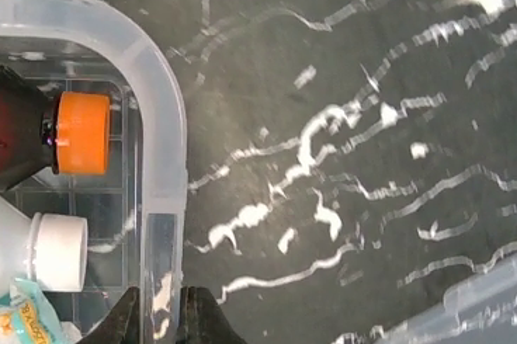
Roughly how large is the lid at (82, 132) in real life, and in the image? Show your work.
Physical span ≈ 2.7 cm
Edges: (80, 173), (84, 95)
Span in pixels = √((84 - 80)² + (173 - 95)²) = 78 px
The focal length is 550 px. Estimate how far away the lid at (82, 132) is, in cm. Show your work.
Distance from the camera = focal length × physical span / span in pixels = 550 × 2.7 / 78 = 19.0 cm
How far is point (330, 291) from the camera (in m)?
0.252
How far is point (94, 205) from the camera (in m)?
0.231
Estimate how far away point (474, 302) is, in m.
0.259
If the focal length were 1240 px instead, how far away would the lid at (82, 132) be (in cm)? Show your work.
Distance from the camera = focal length × physical span / span in pixels = 1240 × 2.7 / 78 = 42.9 cm
